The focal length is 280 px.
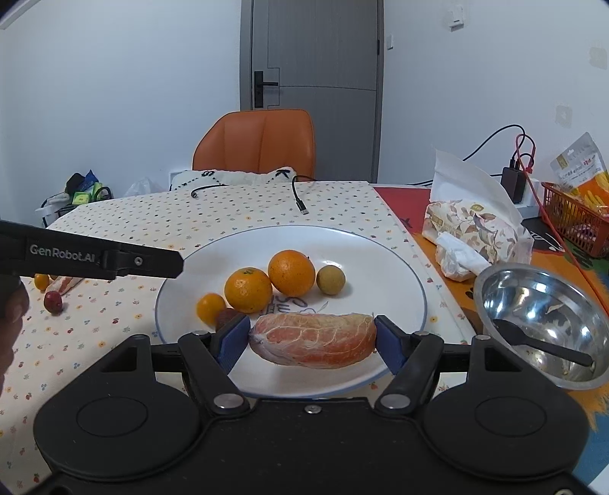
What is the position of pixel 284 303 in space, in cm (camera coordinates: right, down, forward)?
(-2.4, 4.6, 24.6)

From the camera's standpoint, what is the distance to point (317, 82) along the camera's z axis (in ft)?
5.032

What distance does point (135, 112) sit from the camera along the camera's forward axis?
1.437 meters

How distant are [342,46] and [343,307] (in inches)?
70.23

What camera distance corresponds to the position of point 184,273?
234 mm

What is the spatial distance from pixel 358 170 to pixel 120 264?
1855 mm

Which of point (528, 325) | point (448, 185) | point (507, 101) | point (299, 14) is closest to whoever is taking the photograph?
point (528, 325)

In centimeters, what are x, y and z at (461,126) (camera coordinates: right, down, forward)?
(56.3, -47.3, 89.6)

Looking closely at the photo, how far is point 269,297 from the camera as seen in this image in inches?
8.99

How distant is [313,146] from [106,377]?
34.46 inches

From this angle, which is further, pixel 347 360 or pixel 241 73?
pixel 241 73

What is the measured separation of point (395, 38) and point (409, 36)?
0.199 m

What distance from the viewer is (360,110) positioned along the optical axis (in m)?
1.648

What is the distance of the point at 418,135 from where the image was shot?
1.244 meters

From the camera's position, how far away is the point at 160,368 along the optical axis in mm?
78

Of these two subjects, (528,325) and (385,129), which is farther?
(385,129)

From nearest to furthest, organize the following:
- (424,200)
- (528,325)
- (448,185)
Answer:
(528,325), (448,185), (424,200)

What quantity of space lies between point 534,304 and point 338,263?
19.9 cm

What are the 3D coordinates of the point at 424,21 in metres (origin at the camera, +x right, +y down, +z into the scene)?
(0.530, -1.088, 0.936)

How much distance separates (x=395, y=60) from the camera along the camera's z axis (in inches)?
52.47

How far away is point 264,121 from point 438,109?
73.3 centimetres

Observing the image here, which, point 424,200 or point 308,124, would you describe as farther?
point 308,124

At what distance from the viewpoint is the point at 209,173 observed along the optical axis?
0.916 metres
